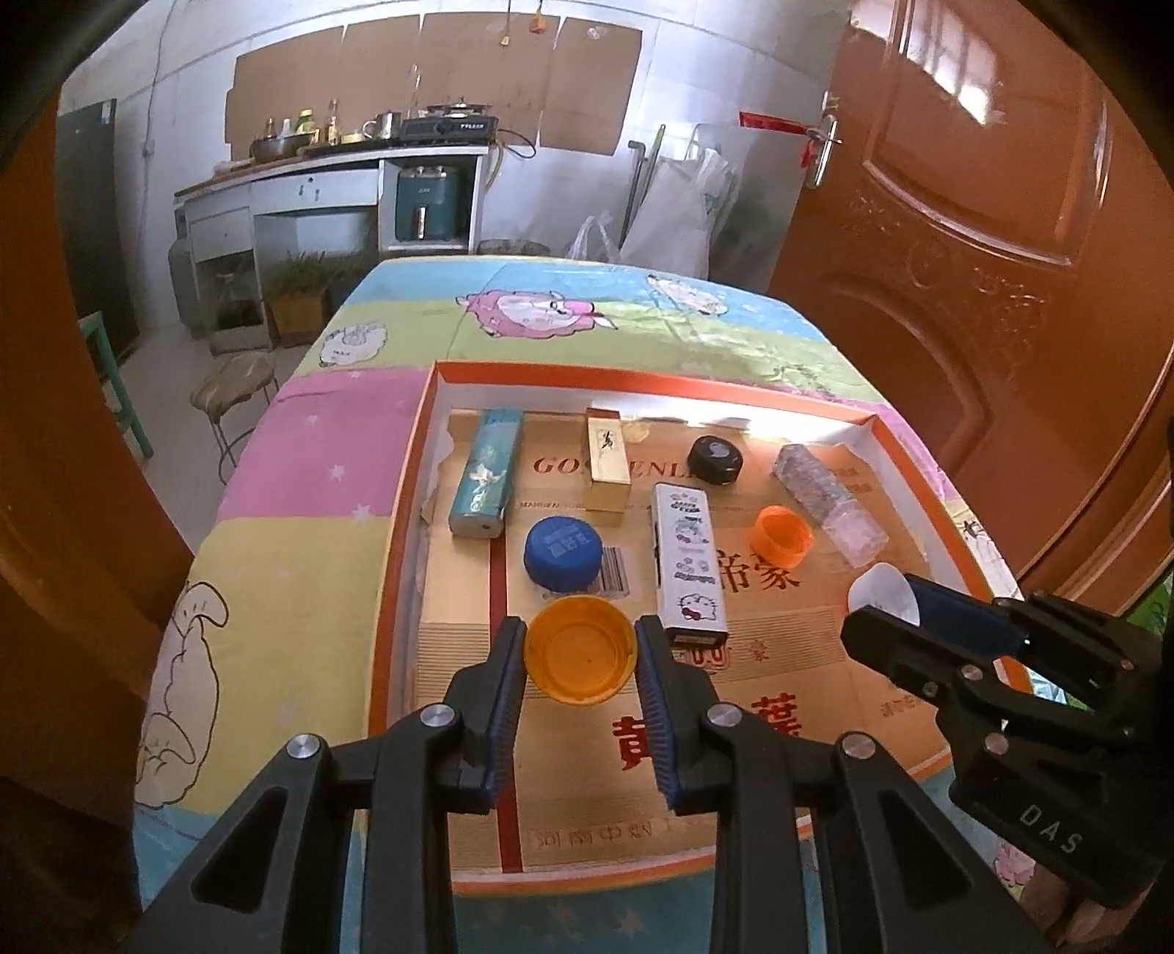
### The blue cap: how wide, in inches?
1.2 inches.

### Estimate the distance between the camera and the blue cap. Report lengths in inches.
6.6 inches.

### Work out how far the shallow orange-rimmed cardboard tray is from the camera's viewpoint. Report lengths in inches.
4.7 inches.

